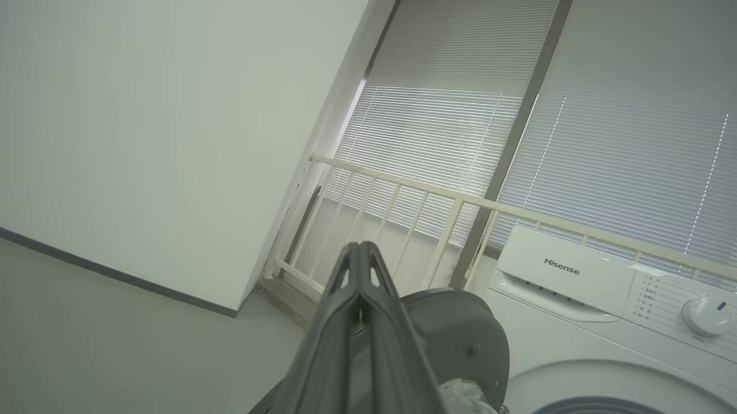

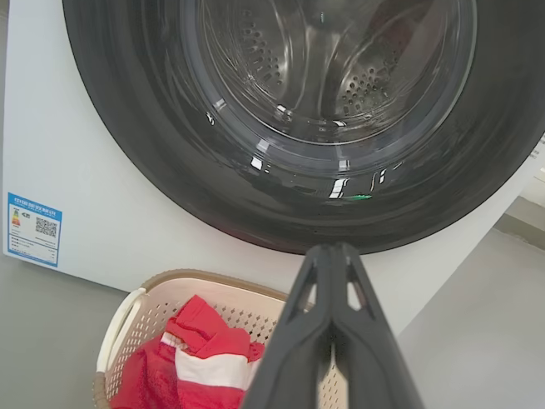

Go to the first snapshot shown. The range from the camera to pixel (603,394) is 370 mm.
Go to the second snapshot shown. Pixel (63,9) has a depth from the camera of 383 mm.
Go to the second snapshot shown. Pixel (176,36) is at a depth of 405 mm.
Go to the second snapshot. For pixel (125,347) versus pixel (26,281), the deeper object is pixel (26,281).
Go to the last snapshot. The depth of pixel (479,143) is 382 mm.
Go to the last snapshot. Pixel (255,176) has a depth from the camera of 458 mm.
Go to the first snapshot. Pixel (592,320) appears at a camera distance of 403 mm.
